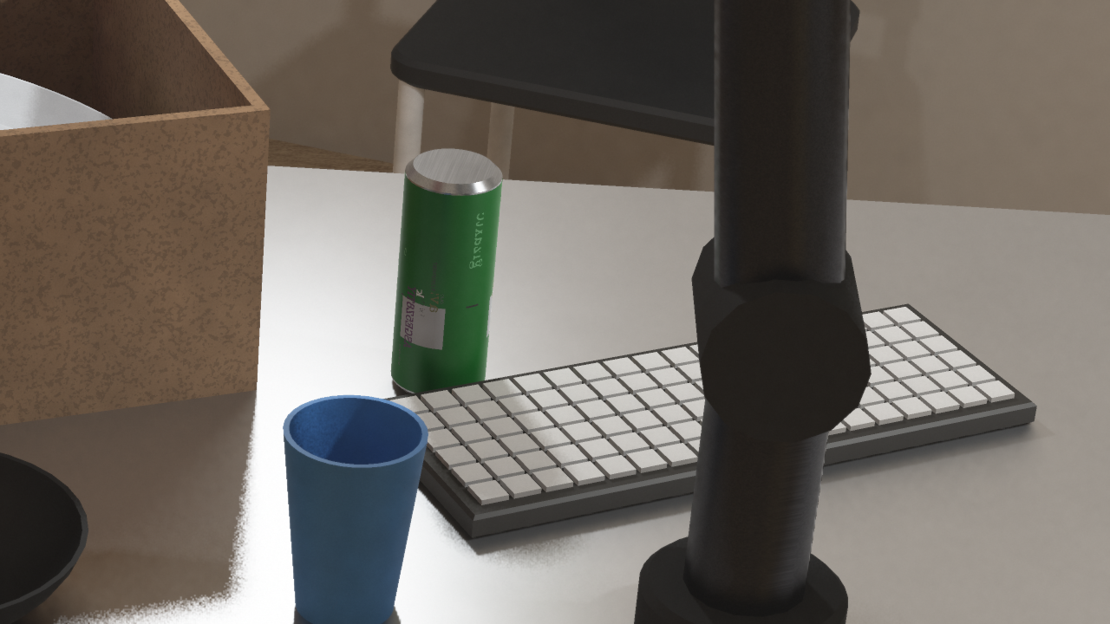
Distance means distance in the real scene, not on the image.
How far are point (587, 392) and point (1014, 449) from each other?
9.50 inches

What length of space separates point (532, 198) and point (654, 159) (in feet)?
6.723

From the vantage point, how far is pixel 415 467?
4.888ft

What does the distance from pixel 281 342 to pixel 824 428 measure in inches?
17.39

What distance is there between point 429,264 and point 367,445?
0.598 ft

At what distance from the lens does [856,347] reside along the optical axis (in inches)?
55.87

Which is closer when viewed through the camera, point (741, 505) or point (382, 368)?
point (741, 505)

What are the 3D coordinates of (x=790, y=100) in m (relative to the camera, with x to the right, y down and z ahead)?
(0.104, -0.093, 1.377)

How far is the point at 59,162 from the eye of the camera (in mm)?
1612

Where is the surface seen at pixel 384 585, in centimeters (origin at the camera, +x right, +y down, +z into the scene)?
(-8.3, 13.3, 151.7)

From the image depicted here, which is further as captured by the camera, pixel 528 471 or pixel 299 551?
pixel 528 471

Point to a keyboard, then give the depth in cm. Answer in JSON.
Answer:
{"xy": [655, 421], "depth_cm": 170.0}

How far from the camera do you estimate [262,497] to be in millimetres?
1628

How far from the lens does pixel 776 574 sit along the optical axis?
1.493 metres

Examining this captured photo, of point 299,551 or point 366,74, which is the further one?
point 366,74

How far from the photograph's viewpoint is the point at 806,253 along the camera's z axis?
141.3cm

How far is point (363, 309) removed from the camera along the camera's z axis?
182.3cm

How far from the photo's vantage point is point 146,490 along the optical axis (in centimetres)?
162.3
